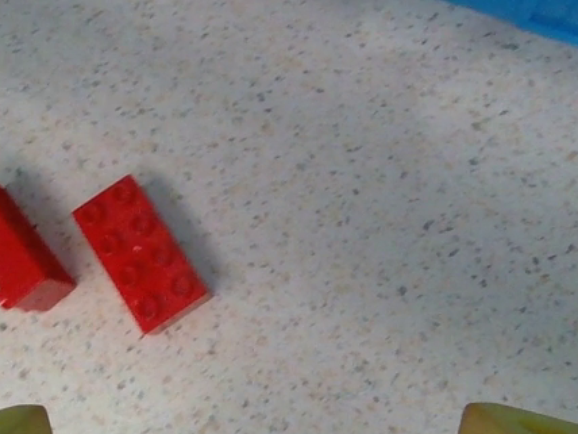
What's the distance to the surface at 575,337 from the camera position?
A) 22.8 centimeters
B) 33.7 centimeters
A)
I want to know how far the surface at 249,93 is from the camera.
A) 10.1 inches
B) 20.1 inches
A)
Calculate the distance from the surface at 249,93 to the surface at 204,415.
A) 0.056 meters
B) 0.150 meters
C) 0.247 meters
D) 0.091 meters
B)
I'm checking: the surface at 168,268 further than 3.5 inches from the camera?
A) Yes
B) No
A)
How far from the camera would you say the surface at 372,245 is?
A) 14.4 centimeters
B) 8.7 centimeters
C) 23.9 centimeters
C)
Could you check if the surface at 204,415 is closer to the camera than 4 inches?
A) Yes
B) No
B)
